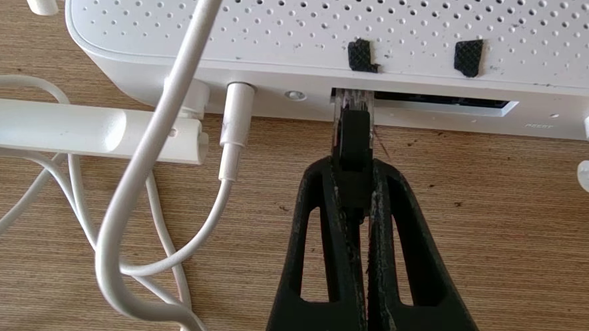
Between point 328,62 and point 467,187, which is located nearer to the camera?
point 328,62

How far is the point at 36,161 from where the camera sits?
0.151 meters

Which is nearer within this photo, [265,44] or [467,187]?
[265,44]

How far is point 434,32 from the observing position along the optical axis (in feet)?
0.395

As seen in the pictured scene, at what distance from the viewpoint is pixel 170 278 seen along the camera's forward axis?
138 millimetres

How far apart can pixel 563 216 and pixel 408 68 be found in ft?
0.251

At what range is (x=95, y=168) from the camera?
150mm

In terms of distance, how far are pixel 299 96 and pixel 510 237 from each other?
0.273 ft

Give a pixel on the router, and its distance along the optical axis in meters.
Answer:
(394,7), 0.122 meters

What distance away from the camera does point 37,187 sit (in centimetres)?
14.4

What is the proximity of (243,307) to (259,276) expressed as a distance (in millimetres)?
11

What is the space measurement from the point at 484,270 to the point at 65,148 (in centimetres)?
13.4

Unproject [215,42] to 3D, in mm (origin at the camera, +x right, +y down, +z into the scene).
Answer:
(-21, -34, 123)

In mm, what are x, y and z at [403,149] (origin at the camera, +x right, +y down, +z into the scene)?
(38, -5, 148)

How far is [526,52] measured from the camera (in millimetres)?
118

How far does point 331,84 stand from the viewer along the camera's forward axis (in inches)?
4.92

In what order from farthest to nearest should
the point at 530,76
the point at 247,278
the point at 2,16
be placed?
the point at 2,16, the point at 247,278, the point at 530,76

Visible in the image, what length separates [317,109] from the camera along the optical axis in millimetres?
142

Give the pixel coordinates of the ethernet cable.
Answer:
(351, 147)
